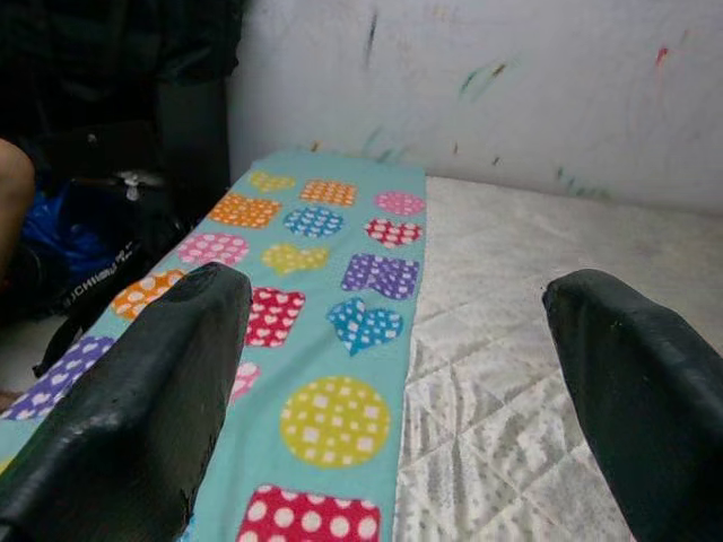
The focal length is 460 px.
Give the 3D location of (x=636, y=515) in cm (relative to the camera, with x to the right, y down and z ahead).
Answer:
(4.3, 4.0, 7.3)

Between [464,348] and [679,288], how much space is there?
0.551 m

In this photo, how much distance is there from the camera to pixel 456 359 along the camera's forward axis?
68.6 centimetres

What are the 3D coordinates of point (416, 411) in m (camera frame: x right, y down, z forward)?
(0.069, 0.189, 0.592)

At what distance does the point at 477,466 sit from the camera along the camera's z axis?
53.1 centimetres

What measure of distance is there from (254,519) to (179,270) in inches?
18.49

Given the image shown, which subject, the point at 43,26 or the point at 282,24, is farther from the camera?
the point at 282,24

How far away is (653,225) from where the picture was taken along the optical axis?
1223mm

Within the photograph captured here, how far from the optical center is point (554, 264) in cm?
97.5

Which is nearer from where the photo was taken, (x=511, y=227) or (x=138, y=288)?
(x=138, y=288)

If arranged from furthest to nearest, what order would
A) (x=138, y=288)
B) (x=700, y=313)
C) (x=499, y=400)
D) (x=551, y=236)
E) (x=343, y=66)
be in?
(x=343, y=66) > (x=551, y=236) > (x=700, y=313) > (x=138, y=288) > (x=499, y=400)

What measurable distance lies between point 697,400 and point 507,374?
2.122 ft

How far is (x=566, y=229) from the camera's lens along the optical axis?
1141 mm

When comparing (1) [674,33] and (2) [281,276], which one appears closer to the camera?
(2) [281,276]

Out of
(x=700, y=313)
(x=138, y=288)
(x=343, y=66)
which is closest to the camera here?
(x=138, y=288)

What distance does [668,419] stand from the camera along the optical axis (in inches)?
2.51

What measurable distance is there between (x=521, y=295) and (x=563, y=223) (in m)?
0.417

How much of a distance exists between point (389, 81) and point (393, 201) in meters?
0.374

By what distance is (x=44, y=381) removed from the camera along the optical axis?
567 mm

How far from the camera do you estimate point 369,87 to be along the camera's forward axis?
50.90 inches

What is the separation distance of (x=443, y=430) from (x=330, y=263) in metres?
0.401

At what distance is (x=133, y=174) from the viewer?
110.3cm

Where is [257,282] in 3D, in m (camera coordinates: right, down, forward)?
(-0.182, 0.030, 0.790)
